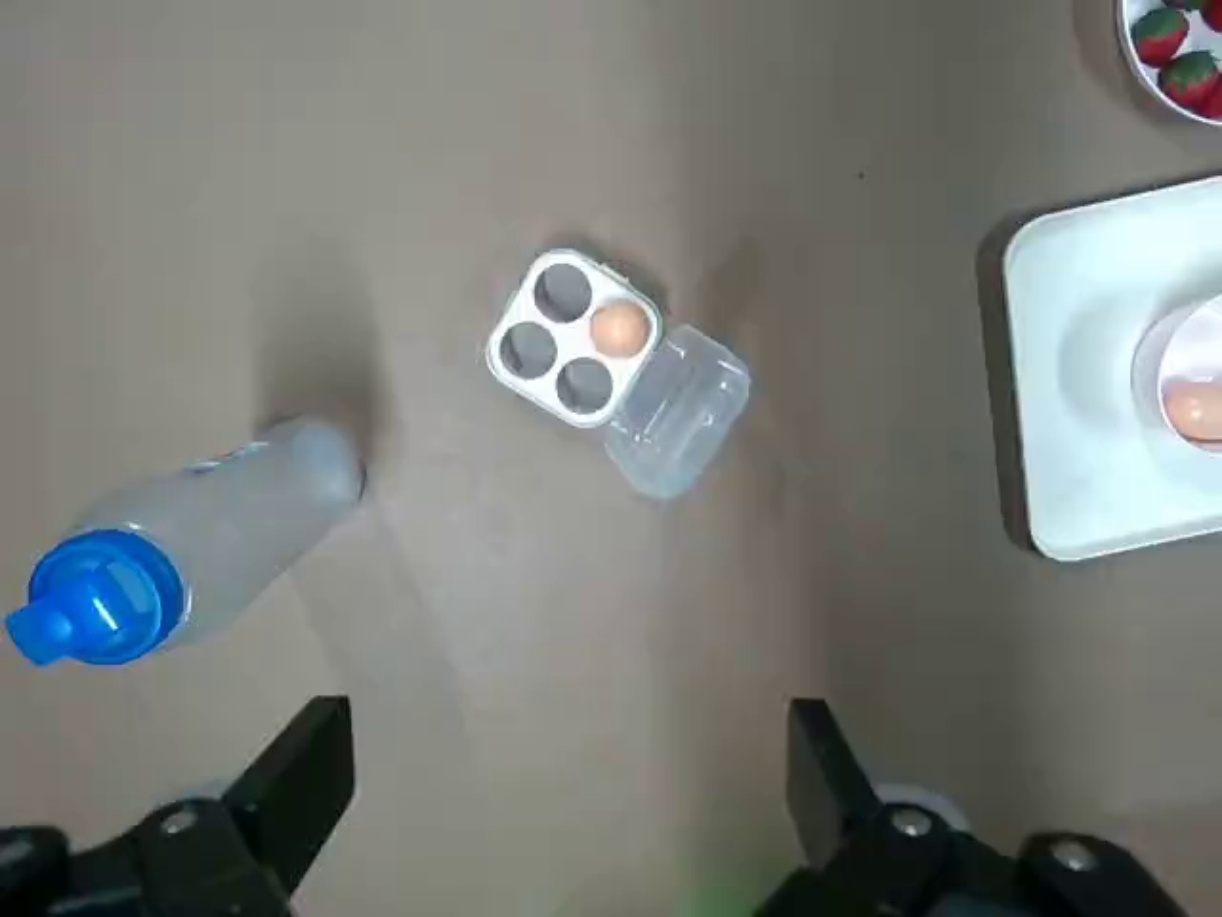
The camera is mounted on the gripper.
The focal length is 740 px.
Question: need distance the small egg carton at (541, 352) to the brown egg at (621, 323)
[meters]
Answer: About 0.074 meters

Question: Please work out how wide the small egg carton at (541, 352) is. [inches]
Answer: About 4.1 inches

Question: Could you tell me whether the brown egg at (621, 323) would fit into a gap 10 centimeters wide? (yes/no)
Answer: Yes

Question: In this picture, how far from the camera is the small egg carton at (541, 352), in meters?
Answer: About 0.539 meters

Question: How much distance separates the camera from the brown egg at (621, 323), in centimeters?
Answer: About 49.5 centimeters

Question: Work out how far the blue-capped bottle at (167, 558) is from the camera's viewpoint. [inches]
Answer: About 13.5 inches

